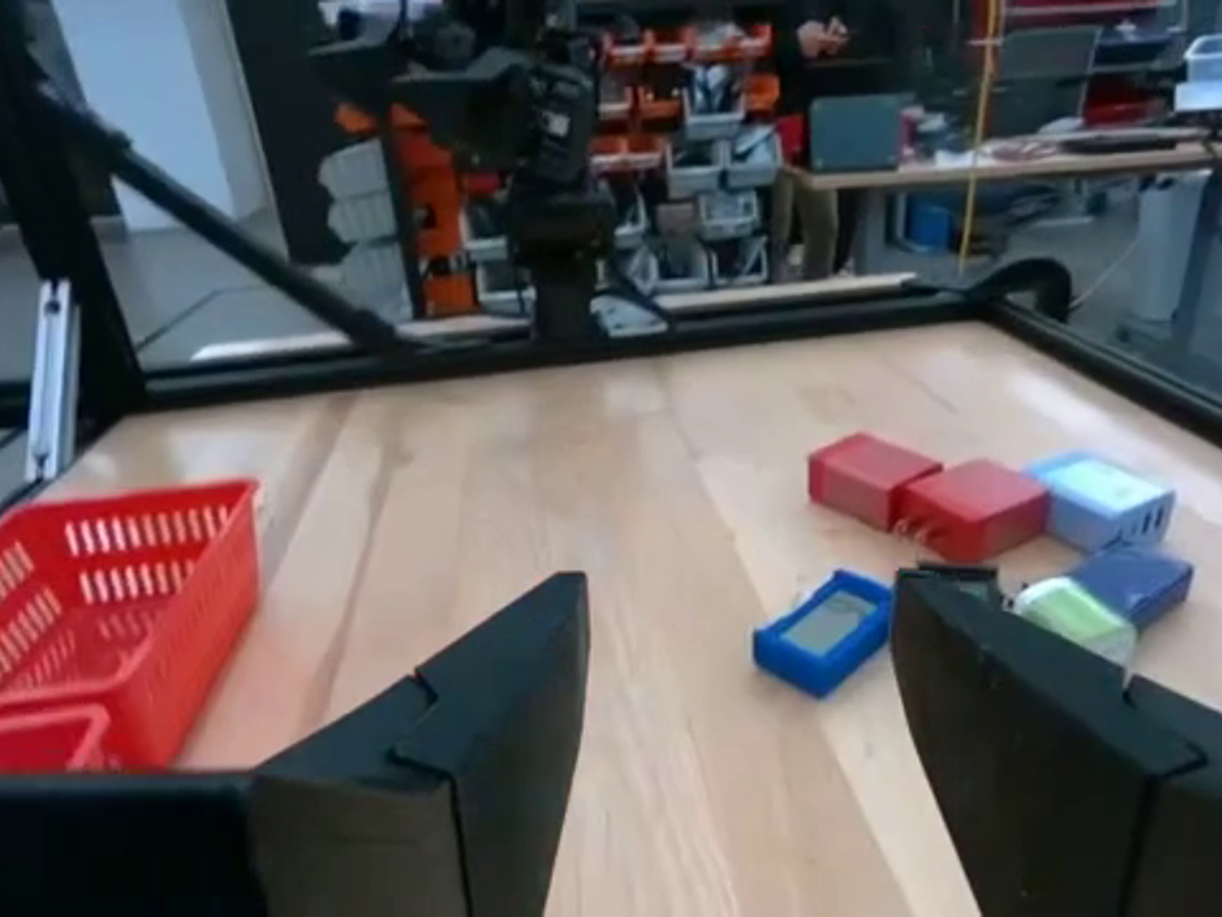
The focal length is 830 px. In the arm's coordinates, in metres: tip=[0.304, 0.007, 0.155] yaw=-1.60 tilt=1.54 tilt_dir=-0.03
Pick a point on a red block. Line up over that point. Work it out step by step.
Red block: pixel (861, 469)
Going straight down, the gripper lands: below the image
Error right in the image ≈ 0.083 m
Error up in the image ≈ 0.300 m
Image right, in the arm's axes = (cos(yaw), sin(yaw)) = (cos(-1.60), sin(-1.60)) = (-0.029, -1.000)
Image up, in the arm's axes = (-sin(yaw), cos(yaw)) = (1.000, -0.029)
Move = error right * image right + error up * image up = 0.083 * (-0.029, -1.000) + 0.300 * (1.000, -0.029) = (0.298, -0.092) m
New position = tip + move = (0.304, 0.007) + (0.298, -0.092) = (0.602, -0.085) m
Length of the move = sqrt(0.298^2 + (-0.092)^2) = 0.312 m
Lined up already (within 0.02 m)? 0.312 >= 0.02, so no
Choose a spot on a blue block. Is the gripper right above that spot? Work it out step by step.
Blue block: pixel (1139, 582)
Going straight down, the gripper lands: below the image
Error right in the image ≈ 0.176 m
Error up in the image ≈ 0.201 m
Image right, in the arm's axes = (cos(yaw), sin(yaw)) = (cos(-1.60), sin(-1.60)) = (-0.029, -1.000)
Image up, in the arm's axes = (-sin(yaw), cos(yaw)) = (1.000, -0.029)
Move = error right * image right + error up * image up = 0.176 * (-0.029, -1.000) + 0.201 * (1.000, -0.029) = (0.196, -0.182) m
New position = tip + move = (0.304, 0.007) + (0.196, -0.182) = (0.500, -0.175) m
Length of the move = sqrt(0.196^2 + (-0.182)^2) = 0.267 m
Lined up (within 0.02 m)? 0.267 >= 0.02, so no
